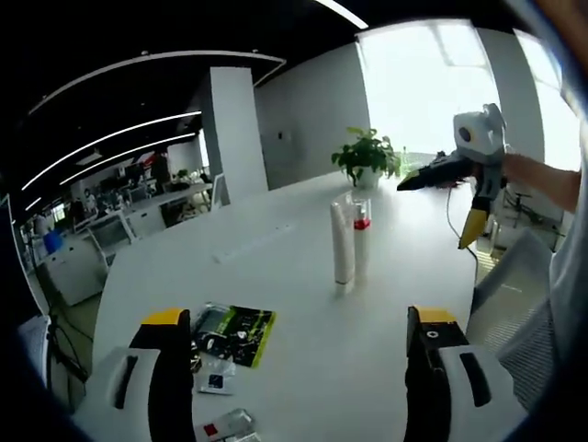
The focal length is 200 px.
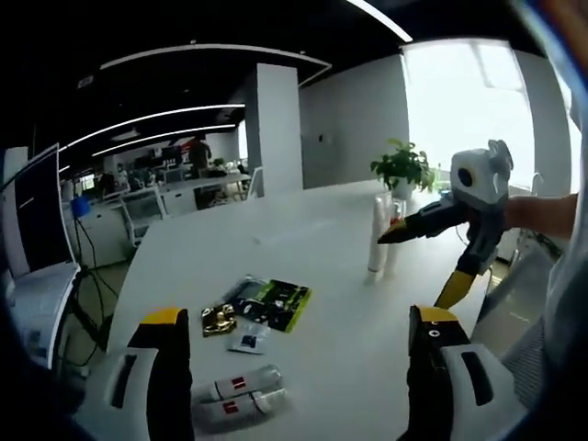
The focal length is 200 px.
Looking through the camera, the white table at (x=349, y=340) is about 25 cm away.
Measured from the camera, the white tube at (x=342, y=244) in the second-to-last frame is 30 cm away.
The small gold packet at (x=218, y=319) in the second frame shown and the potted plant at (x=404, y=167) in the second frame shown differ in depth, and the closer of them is the small gold packet.
